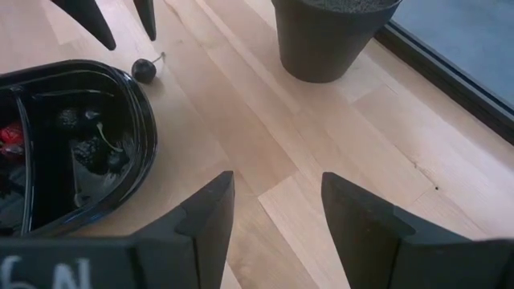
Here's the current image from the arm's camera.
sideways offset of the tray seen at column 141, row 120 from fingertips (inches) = left by 4
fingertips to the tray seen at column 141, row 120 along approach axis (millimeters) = 103
